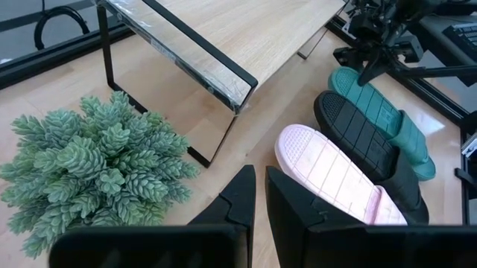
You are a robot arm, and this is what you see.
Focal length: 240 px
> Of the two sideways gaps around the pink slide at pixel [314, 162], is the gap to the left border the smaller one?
No.
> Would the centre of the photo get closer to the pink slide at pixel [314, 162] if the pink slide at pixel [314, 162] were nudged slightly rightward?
No.
